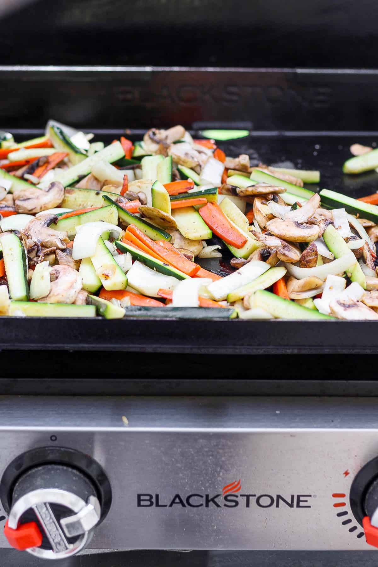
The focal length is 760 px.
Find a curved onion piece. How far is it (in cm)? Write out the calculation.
Location: (323, 268)
Opposite edges: (289, 273), (356, 261)
Apparent size = √((356 − 289)² + (273 − 261)²) = 68 px
Physical size ≈ 4.8 cm
Distance from the camera = focal length × physical size ÷ apparent size = 760 × 4.8 ÷ 68 = 53.6 cm
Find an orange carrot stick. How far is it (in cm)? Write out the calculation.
Location: (165, 252)
Opposite edges: (127, 227), (196, 272)
Apparent size = √((196 − 127)² + (272 − 227)²) = 82 px
Physical size ≈ 6.0 cm
Distance from the camera = focal length × physical size ÷ apparent size = 760 × 6.0 ÷ 82 = 55.6 cm
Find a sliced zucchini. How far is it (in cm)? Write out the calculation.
Location: (180, 313)
Opposite edges: (126, 312), (237, 313)
Apparent size = √((237 − 126)² + (313 − 312)²) = 111 px
Physical size ≈ 6.8 cm
Distance from the camera = focal length × physical size ÷ apparent size = 760 × 6.8 ÷ 111 = 46.6 cm
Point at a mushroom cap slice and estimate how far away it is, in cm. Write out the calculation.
Location: (293, 231)
Opposite edges: (254, 210), (318, 235)
Apparent size = √((318 − 254)² + (235 − 210)²) = 69 px
Physical size ≈ 5.1 cm
Distance from the camera = focal length × physical size ÷ apparent size = 760 × 5.1 ÷ 69 = 56.2 cm
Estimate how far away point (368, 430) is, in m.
0.442
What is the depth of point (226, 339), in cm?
44.3
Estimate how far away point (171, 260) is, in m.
0.550
